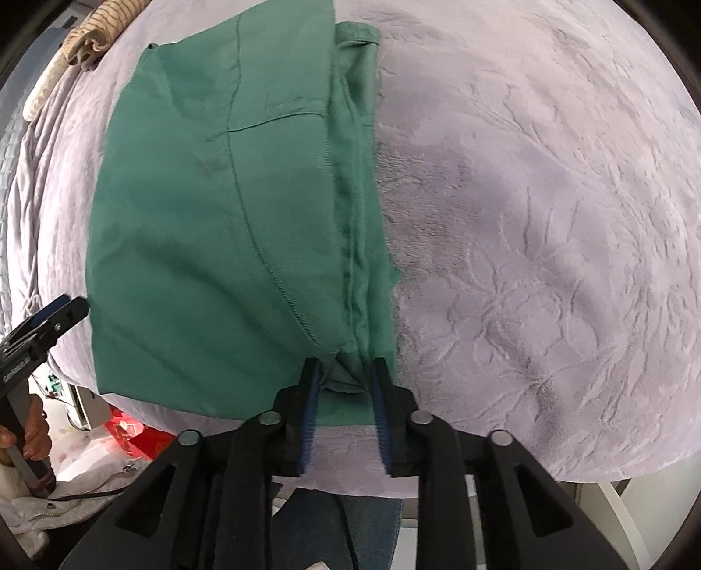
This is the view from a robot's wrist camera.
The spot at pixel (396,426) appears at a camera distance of 8 cm.
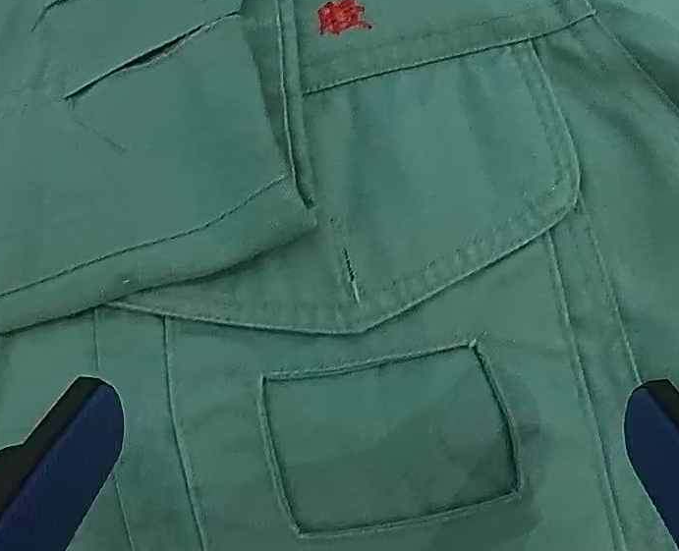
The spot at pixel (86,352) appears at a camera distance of 15 cm.
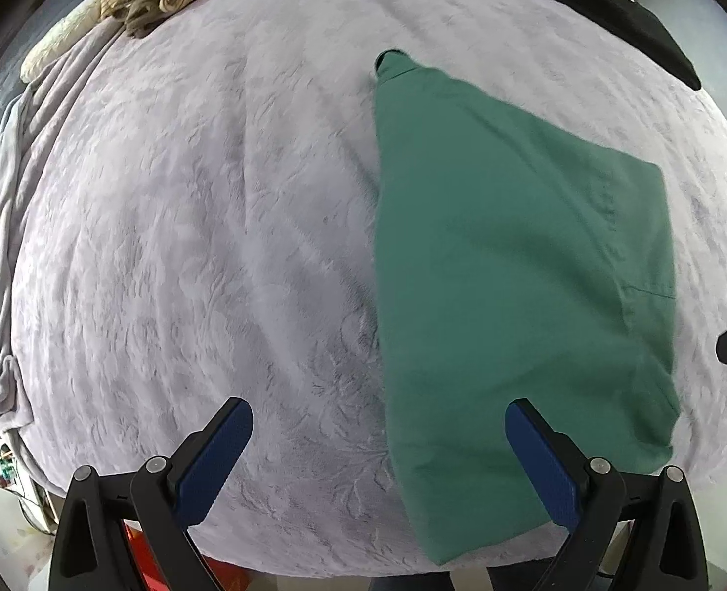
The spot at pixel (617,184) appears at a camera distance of 18 cm.
